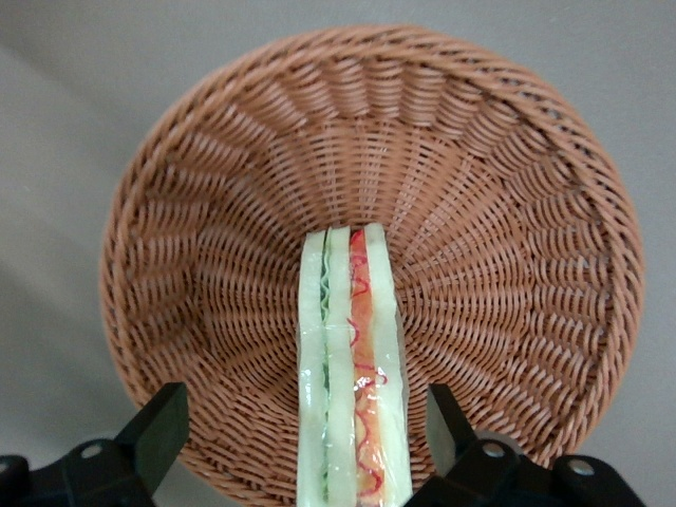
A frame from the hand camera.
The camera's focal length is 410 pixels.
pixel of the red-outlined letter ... Not found.
Euclidean distance the surface at 72,363 to the surface at 456,282 ... 280 mm.
depth of the surface at 365,29 ... 188 mm.
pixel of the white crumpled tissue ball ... Not visible.
sensor-to-sandwich distance ... 191 mm.
